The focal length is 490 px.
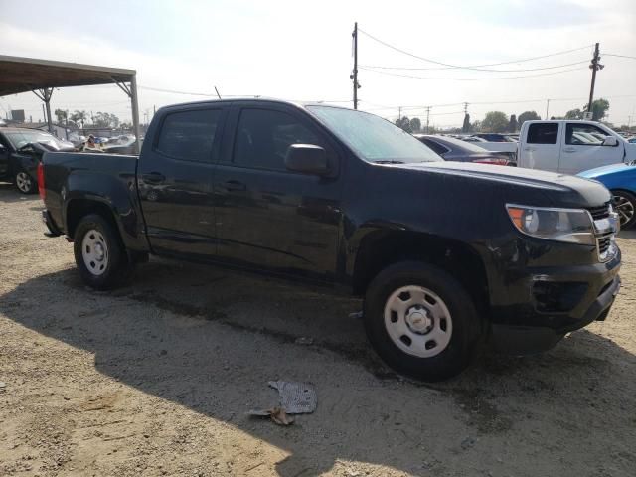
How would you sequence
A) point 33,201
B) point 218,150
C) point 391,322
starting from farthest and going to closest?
point 33,201 → point 218,150 → point 391,322

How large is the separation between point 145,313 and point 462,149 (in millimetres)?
6859

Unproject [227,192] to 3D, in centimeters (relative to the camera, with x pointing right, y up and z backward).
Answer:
(-73, 37, -394)

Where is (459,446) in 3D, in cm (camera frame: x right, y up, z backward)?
(75, -110, -259)

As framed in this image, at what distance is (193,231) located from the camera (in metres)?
4.25

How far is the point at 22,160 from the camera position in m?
12.5

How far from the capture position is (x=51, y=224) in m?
5.47

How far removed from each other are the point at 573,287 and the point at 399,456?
1387 millimetres

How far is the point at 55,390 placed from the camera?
3207 millimetres

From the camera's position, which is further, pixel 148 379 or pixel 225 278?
pixel 225 278

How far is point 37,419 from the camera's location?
2.87 meters

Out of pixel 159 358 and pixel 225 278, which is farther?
pixel 225 278

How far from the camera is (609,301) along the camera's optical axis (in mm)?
3068

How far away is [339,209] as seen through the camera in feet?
11.1

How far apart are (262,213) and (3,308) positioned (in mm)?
2862

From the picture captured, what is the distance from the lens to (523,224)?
9.29ft

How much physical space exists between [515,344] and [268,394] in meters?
1.55

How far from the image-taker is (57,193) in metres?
5.24

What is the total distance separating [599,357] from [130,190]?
4177 mm

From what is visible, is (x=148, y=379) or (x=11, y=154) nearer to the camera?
(x=148, y=379)

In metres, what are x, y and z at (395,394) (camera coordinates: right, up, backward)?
(0.49, -0.98, -3.09)

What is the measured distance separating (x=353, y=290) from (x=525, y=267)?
3.93 ft

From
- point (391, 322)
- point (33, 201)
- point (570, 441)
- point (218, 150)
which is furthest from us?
point (33, 201)
